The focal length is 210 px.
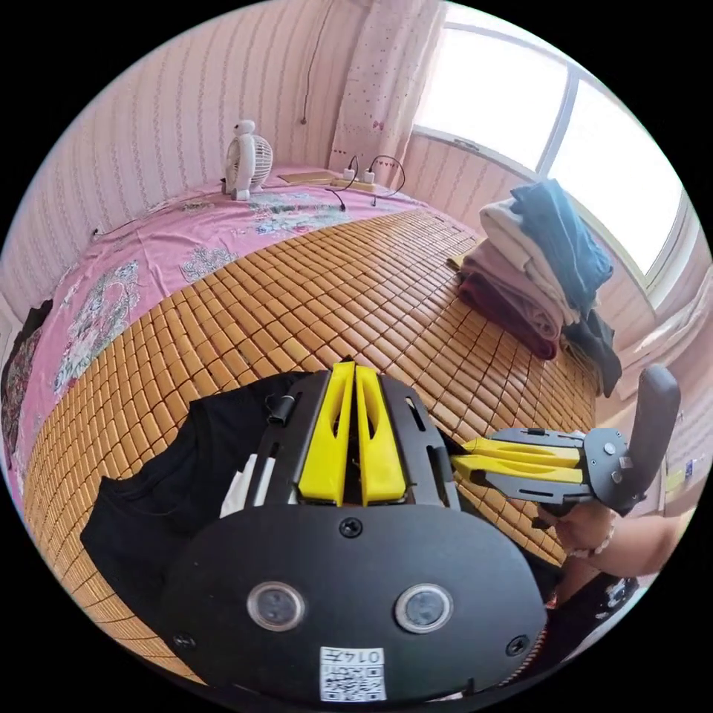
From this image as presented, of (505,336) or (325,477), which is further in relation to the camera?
(505,336)

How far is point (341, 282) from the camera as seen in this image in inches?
13.39

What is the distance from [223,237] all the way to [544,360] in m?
0.772

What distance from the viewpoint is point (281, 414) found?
3.25 inches

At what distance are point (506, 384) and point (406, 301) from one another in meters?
0.215

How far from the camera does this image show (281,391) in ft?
0.709

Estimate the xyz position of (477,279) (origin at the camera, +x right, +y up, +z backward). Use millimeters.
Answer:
(222, 157, -341)

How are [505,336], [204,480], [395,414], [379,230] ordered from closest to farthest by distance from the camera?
1. [395,414]
2. [204,480]
3. [505,336]
4. [379,230]

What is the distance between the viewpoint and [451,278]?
1.355 ft

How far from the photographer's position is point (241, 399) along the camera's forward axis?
0.204m

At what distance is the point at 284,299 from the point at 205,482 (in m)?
0.261

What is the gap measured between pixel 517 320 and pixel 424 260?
0.240 metres

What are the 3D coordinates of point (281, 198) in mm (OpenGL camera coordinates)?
(-258, 546, -540)

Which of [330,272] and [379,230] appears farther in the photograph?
[379,230]

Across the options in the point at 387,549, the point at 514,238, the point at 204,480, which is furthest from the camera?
the point at 514,238

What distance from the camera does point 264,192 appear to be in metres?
0.565

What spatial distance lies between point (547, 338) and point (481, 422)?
0.221m

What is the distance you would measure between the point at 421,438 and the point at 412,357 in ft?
0.701

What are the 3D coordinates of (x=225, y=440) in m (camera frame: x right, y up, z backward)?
(-0.137, -0.079, -0.180)

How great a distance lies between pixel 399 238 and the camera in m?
0.475

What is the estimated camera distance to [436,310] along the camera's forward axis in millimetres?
344

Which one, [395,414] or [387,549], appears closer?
[387,549]

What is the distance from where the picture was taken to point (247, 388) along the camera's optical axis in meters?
0.210
